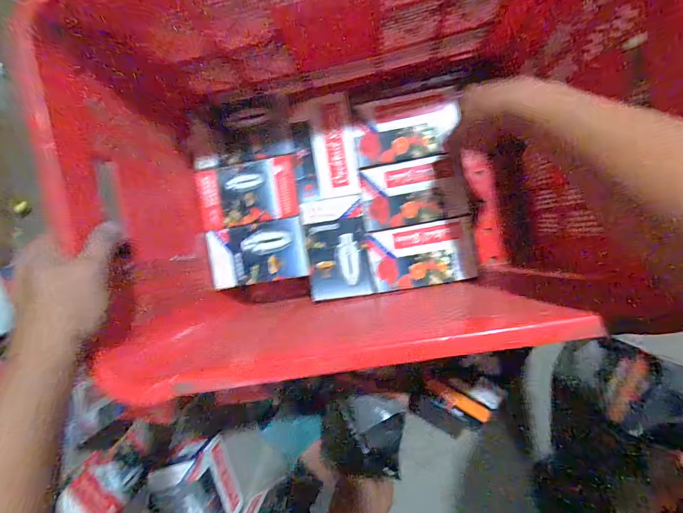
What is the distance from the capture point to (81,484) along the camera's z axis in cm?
49.8

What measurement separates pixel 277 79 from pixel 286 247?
0.23m

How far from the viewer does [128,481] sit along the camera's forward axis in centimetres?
58.1

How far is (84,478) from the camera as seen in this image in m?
0.50

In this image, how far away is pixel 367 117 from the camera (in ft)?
1.59

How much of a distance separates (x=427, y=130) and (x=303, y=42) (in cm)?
19.4

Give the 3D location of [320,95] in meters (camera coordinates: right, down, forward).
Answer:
(-0.028, -0.216, 0.482)

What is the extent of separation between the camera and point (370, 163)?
0.49 meters

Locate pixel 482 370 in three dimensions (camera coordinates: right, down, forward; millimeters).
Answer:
(196, 158, 495)

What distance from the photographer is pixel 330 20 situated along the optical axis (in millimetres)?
439

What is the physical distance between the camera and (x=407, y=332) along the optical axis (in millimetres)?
500

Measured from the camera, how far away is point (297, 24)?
0.44 meters

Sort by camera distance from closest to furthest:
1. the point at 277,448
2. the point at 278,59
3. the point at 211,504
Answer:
the point at 278,59
the point at 211,504
the point at 277,448

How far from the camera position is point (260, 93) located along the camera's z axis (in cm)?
48.0

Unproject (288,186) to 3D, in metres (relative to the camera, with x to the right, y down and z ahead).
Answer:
(-0.074, -0.098, 0.503)

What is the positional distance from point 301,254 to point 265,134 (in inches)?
6.97

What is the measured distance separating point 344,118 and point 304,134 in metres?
0.06

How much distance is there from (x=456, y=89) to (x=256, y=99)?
10.23 inches

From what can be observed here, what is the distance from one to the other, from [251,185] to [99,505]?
511mm

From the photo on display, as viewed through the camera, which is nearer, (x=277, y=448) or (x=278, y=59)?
(x=278, y=59)

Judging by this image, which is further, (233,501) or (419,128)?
(233,501)

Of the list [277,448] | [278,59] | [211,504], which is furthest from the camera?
[277,448]

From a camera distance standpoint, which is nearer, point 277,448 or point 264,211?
point 264,211
